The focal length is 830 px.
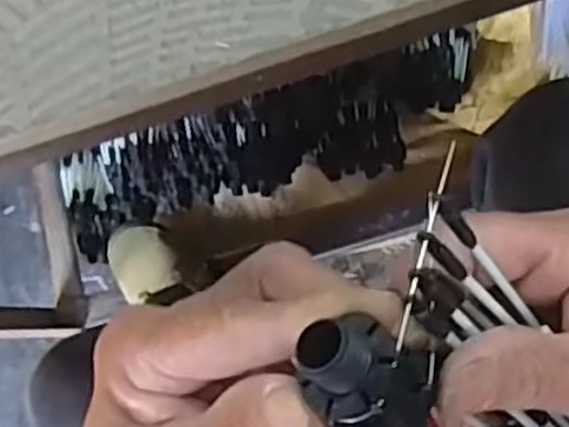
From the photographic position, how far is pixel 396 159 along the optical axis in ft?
3.233

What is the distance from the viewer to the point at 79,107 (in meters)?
0.332

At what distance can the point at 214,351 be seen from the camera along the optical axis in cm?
20.8

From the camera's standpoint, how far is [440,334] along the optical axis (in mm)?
196

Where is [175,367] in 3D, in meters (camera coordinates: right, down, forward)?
(-0.026, 0.039, 0.216)

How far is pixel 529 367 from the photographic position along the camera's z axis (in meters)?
0.199

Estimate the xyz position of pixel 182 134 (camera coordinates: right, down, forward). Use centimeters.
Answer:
(-8.9, -7.2, 78.0)

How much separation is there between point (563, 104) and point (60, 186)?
72.1cm

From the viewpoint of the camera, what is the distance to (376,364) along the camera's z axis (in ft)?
0.593

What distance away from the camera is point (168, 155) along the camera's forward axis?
2.681ft

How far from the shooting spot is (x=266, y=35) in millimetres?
313

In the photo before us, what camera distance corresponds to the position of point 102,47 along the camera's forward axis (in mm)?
332

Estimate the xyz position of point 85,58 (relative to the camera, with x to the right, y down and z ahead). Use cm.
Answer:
(-7.5, -6.0, 33.4)
